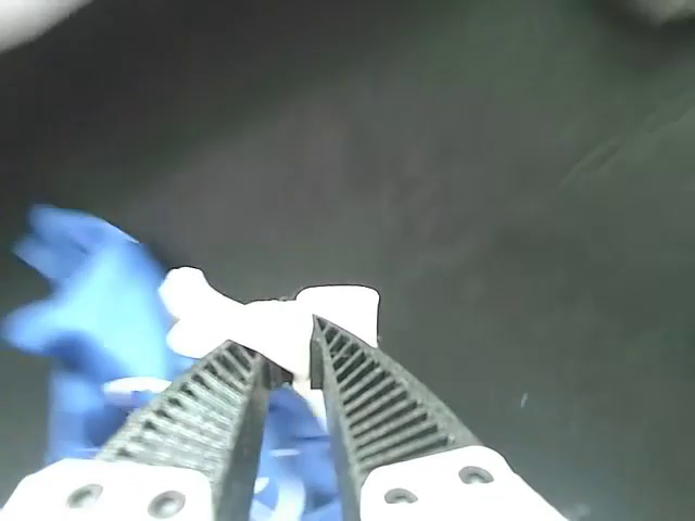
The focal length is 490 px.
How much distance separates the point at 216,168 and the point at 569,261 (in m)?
0.23

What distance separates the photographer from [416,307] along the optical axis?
0.30m

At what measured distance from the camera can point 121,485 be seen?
2.82 inches

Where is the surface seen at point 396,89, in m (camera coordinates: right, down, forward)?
(0.040, -0.108, 0.327)

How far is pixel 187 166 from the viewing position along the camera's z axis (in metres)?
0.35

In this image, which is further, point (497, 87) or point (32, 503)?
point (497, 87)

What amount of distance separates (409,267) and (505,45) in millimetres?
155

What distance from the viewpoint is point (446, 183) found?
0.31m

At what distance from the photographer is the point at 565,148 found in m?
0.30

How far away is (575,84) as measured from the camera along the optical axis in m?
0.30

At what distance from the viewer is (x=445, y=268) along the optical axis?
0.993ft

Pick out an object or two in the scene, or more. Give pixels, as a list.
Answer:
- blue shirt (87, 316)

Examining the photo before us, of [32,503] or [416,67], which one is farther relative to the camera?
[416,67]

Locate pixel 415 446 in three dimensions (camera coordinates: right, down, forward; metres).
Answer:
(0.014, 0.033, 0.085)

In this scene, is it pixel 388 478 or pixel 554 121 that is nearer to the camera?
pixel 388 478

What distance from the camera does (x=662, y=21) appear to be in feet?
0.97

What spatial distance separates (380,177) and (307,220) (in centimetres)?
5.5

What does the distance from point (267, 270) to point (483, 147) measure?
15.9 cm
